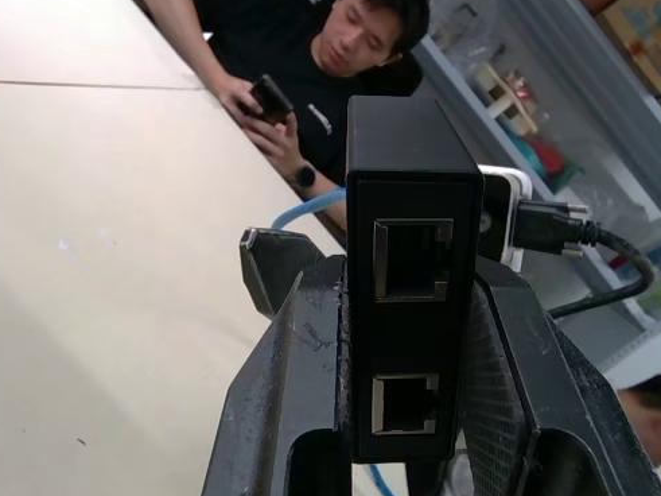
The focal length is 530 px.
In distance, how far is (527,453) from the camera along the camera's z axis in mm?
61

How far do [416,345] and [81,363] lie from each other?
172 millimetres

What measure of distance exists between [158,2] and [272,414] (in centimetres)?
110.8

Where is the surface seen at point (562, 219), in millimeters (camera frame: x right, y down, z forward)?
(87, -11, 197)

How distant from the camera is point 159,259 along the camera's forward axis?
12.58 inches

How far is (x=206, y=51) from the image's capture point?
0.99 m

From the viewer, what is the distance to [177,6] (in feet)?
3.31

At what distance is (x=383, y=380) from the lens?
91mm

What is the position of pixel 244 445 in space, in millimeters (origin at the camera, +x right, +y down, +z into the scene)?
(-10, 22, 62)

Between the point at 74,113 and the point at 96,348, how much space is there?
0.649 feet

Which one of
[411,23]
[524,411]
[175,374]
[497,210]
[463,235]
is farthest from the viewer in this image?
[411,23]

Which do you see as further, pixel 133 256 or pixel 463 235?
pixel 133 256

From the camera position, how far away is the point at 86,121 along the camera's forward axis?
36.2 cm

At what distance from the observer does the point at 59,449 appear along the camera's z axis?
0.18m

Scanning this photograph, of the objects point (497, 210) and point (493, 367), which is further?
point (497, 210)

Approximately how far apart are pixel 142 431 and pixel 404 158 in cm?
18.2

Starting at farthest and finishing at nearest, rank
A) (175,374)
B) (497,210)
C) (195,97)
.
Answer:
(195,97), (175,374), (497,210)

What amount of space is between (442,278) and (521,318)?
0.01 m

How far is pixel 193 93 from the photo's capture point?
2.156ft

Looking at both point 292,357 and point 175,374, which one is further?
point 175,374

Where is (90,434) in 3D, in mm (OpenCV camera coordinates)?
(-86, 67, 196)

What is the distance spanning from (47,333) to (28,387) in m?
0.03

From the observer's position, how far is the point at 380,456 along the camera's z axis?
100mm
